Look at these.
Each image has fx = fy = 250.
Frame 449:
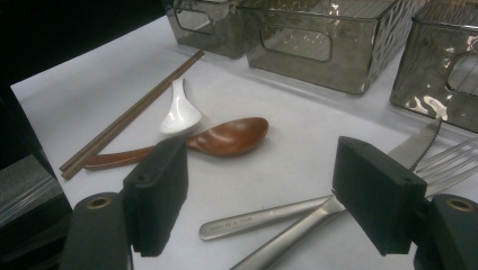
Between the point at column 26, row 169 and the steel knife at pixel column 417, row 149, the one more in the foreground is the steel knife at pixel column 417, row 149.
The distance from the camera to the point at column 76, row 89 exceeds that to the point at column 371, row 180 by twenty-nine centimetres.
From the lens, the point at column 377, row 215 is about seven centimetres away.
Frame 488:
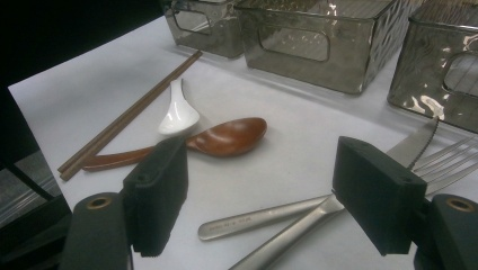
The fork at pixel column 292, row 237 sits fifteen centimetres from the camera.
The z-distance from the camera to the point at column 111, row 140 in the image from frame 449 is twenty-seven centimetres.
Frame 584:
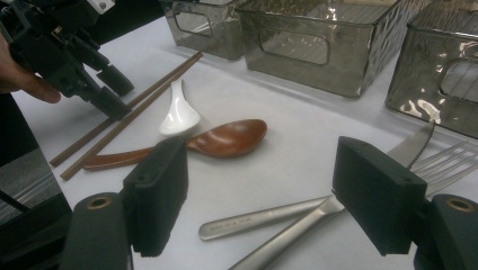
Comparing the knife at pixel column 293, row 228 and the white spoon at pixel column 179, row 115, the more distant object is the white spoon.
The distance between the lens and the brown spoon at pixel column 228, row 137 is twenty-two centimetres.
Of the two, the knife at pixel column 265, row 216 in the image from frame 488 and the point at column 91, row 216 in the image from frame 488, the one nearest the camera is the point at column 91, row 216 in the image from frame 488.
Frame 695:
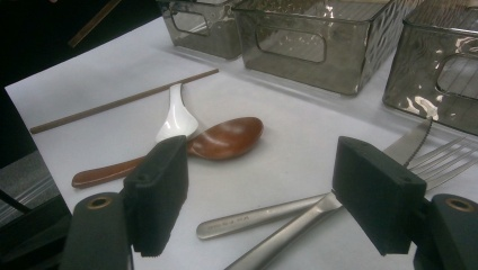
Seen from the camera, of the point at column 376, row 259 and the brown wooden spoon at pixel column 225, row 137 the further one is the brown wooden spoon at pixel column 225, row 137.
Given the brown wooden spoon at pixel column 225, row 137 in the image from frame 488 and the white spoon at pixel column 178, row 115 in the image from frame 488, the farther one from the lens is the white spoon.
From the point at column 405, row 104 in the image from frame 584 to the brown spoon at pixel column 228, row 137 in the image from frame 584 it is sixteen centimetres.
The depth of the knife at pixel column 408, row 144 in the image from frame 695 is eighteen centimetres.
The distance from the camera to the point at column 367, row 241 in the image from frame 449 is fifteen centimetres.
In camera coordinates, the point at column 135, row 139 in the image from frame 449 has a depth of twenty-six centimetres.
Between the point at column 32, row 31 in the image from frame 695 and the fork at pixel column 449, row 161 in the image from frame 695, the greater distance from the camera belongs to the point at column 32, row 31 in the image from frame 695.
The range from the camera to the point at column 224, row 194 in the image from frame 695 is nineteen centimetres.
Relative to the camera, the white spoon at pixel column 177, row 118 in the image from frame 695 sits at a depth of twenty-six centimetres.
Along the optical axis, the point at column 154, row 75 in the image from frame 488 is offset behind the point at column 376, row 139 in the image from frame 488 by sixteen centimetres.
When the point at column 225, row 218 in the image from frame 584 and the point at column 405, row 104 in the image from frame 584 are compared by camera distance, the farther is the point at column 405, row 104 in the image from frame 584.
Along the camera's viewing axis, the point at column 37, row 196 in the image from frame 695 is one hundred five centimetres out.
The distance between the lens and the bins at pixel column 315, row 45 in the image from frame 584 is twenty-four centimetres.
